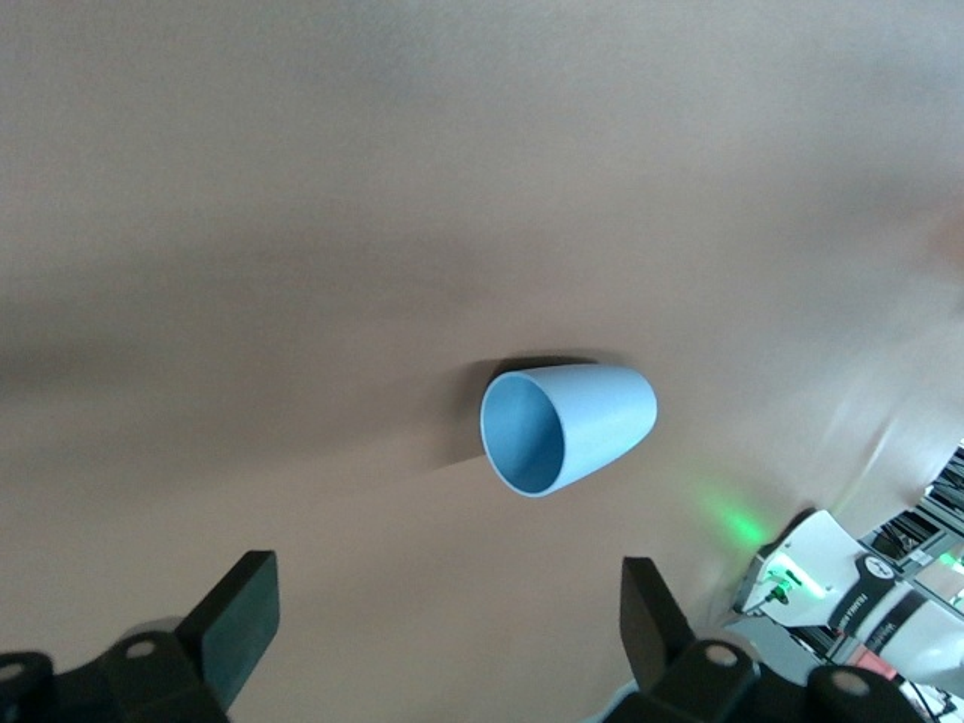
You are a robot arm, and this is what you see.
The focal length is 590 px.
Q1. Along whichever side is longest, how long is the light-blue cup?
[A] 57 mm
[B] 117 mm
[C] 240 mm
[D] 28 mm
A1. B

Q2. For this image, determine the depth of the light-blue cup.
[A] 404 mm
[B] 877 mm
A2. A

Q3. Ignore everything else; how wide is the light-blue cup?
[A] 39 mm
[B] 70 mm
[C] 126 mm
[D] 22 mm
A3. B

